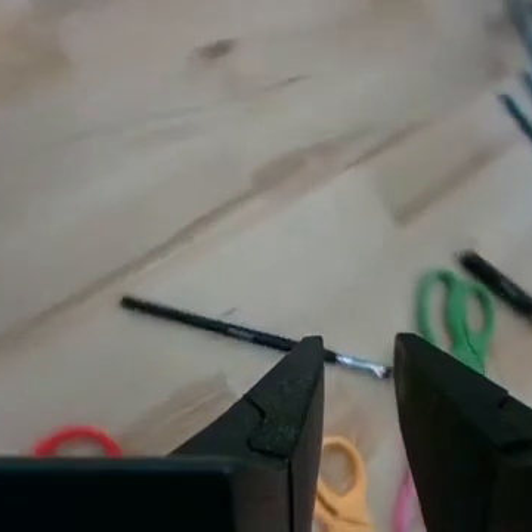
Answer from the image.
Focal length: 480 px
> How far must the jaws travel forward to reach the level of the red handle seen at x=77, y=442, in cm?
5.4 centimetres ahead.
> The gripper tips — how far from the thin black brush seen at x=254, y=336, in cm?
12.1 centimetres away.
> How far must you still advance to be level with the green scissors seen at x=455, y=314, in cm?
The green scissors seen at x=455, y=314 is 15.8 centimetres ahead.
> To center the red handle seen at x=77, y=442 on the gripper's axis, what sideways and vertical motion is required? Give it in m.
The sideways and vertical offset from the gripper's axis to the red handle seen at x=77, y=442 is 0.103 metres to the left and 0.070 metres down.
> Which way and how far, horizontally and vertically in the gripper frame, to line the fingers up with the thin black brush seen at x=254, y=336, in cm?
Shift 3.9 centimetres to the left and 5.0 centimetres down.
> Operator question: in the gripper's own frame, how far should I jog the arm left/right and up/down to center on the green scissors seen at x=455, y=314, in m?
To center the green scissors seen at x=455, y=314 on the tool axis, the gripper moves 0.071 metres to the right and 0.064 metres down.
